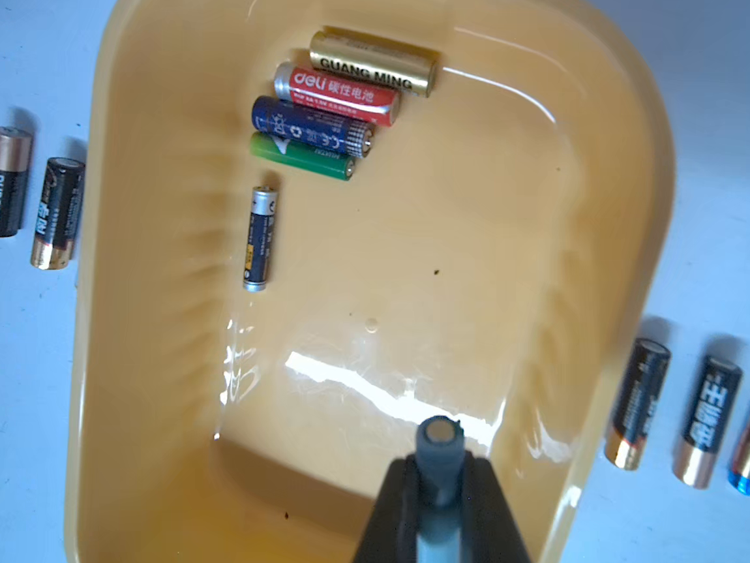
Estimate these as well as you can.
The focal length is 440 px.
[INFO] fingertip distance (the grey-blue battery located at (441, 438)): 0.014 m
